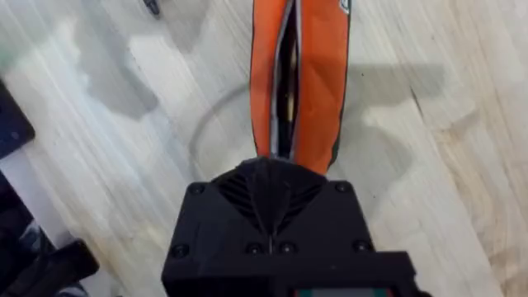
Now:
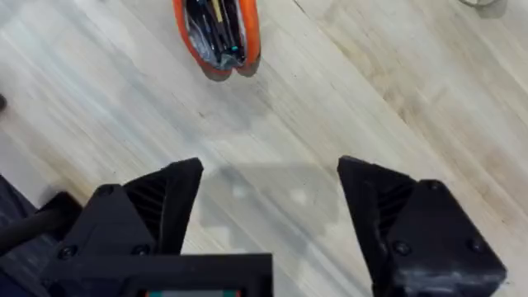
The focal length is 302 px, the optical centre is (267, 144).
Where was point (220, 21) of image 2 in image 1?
[290, 119]
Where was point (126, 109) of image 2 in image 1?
[156, 176]
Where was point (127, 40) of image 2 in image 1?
[172, 96]
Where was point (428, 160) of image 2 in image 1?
out of view
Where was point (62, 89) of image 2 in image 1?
[91, 135]
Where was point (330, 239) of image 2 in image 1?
out of view
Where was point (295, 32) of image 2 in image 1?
[397, 140]
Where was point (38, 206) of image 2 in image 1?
[57, 247]
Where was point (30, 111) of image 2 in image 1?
[57, 150]
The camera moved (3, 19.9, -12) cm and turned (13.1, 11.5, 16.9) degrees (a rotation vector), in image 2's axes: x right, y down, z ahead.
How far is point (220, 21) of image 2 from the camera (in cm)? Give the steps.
Same point in image 1: (290, 119)
Lens distortion: small
Without the rotation = (290, 119) rotated by (-13.1, -11.5, -16.9) degrees = (232, 191)
Shift in y = 191 - 21 = 170 px
Pixels from centre = 191 - 144 = 47 px
Depth = (focal length × move down - pixels from centre × move ahead) / shift = (302 × 19.9 - 47 × (-12)) / 170 = (6009.8 - (-564)) / 170 = 6573.8 / 170 = 38.7 cm
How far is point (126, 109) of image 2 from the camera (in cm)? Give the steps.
Same point in image 1: (156, 176)
Lens distortion: small
Without the rotation = (156, 176) rotated by (-13.1, -11.5, -16.9) degrees = (99, 303)
Shift in y = 303 - 109 = 194 px
Pixels from centre = 303 - 144 = 159 px
Depth = (focal length × move down - pixels from centre × move ahead) / shift = (302 × 19.9 - 159 × (-12)) / 194 = (6009.8 - (-1908)) / 194 = 7917.8 / 194 = 40.8 cm
